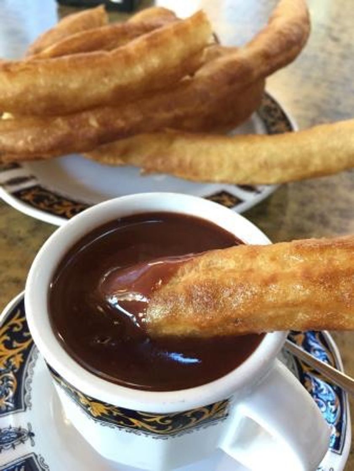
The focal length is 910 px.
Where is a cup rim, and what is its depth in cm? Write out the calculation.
Pixel: (102, 385)
Edge pixels: (51, 236), (237, 390)
Apparent size = sqrt((237 - 51)^2 + (390 - 236)^2) = 241 px
Actual size: about 7.3 cm
Distance = focal length * actual size / apparent size = 910 * 7.3 / 241 = 27.6 cm
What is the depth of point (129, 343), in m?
0.28
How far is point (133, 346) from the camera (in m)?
0.28
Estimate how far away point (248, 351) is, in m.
0.28
